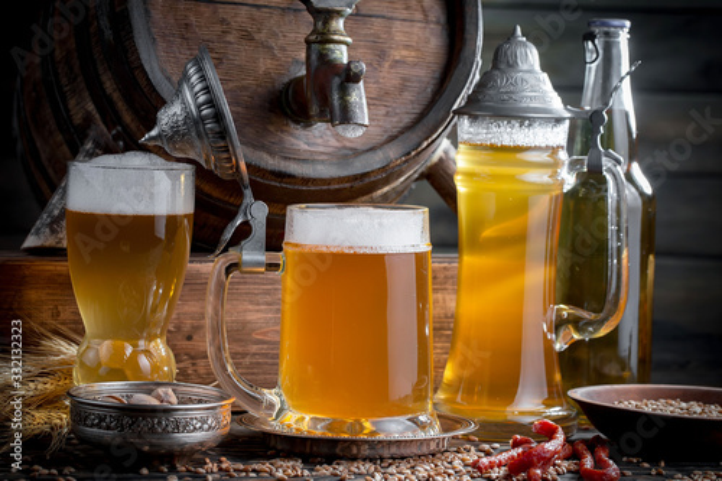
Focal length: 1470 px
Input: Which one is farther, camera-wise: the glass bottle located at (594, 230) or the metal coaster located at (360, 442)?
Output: The glass bottle
